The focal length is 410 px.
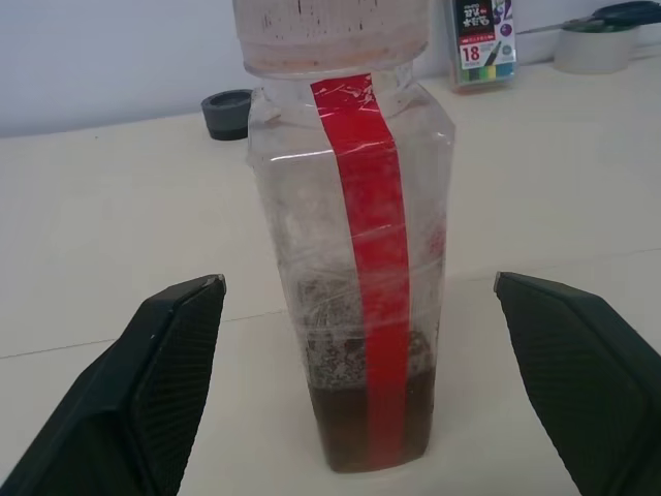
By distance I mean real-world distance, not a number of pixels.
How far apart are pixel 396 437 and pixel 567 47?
1.783 feet

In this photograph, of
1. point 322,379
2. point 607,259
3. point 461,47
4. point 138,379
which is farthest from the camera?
point 461,47

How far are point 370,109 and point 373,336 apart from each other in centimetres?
5.9

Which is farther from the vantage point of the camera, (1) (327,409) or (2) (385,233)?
(1) (327,409)

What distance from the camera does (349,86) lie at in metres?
0.088

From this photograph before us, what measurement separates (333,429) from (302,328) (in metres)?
0.045

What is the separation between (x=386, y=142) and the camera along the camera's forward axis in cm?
8.3

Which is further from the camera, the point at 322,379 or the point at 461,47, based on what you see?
the point at 461,47

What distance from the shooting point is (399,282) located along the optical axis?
10.2 centimetres

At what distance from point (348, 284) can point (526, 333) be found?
42 millimetres

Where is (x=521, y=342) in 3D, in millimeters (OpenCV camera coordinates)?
(43, 21, 93)

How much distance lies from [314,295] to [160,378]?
0.046m

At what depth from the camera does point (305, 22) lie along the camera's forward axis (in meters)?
0.079

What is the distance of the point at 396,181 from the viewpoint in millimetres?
86

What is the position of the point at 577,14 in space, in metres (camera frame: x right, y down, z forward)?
(0.321, -0.306, 0.525)

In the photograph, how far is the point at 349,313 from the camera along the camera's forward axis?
107 mm

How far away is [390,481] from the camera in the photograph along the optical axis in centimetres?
15.0

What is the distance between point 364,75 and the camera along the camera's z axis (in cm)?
8.8

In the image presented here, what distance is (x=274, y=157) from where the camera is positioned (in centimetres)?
8.1

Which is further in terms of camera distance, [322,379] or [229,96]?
[229,96]

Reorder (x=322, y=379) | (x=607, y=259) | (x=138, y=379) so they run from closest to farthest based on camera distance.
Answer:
(x=138, y=379)
(x=322, y=379)
(x=607, y=259)

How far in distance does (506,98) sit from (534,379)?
0.446 meters

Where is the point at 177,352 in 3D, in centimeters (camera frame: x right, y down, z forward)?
(-2.7, 1.8, 7.1)
